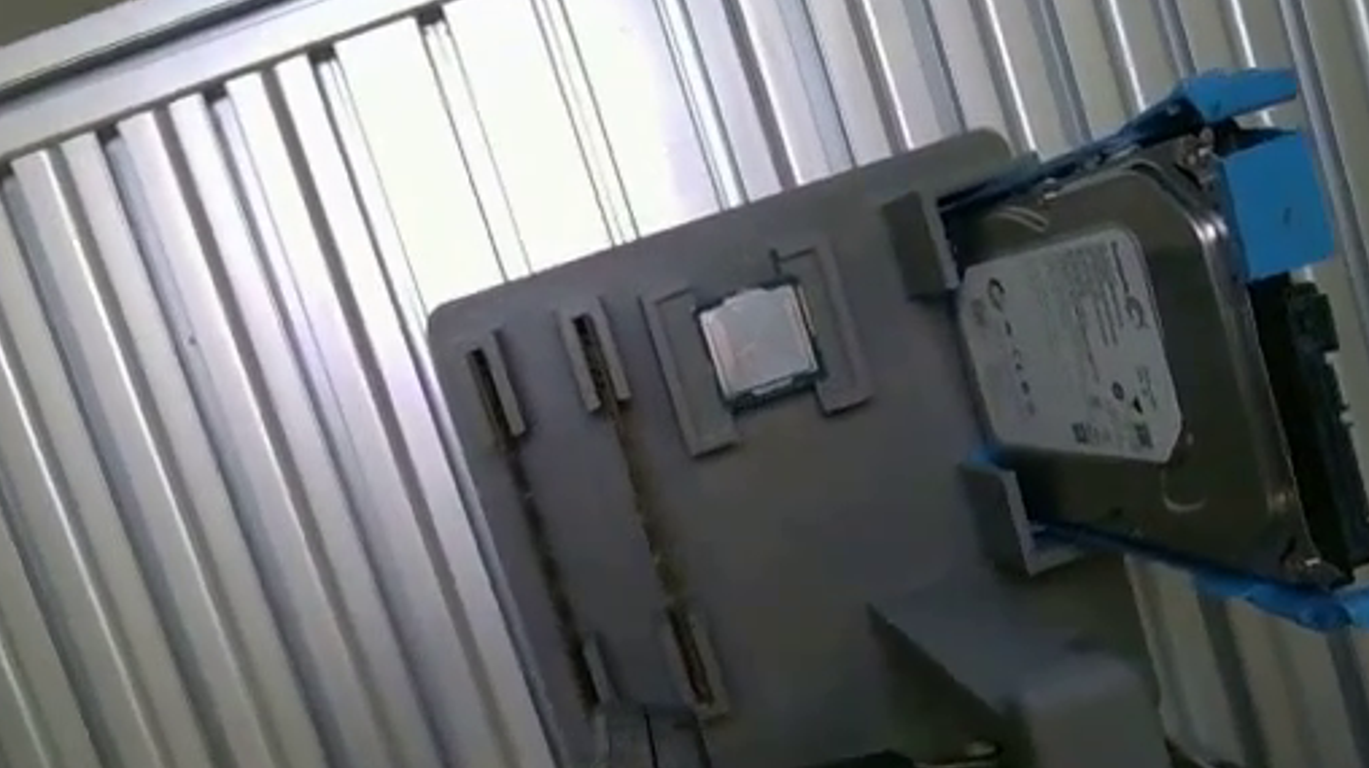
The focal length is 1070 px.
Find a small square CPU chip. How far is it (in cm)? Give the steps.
Pixel: (758, 343)
Edges: (744, 292), (776, 392)
Span in pixels = sqrt((776 - 744)^2 + (392 - 292)^2) = 105 px
Actual span: about 3.4 cm
Depth = focal length * actual span / span in pixels = 1070 * 3.4 / 105 = 34.6 cm
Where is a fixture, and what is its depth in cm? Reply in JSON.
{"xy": [834, 521], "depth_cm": 36.5}
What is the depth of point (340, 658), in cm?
38.2
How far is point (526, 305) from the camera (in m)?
0.359
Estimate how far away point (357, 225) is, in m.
0.365
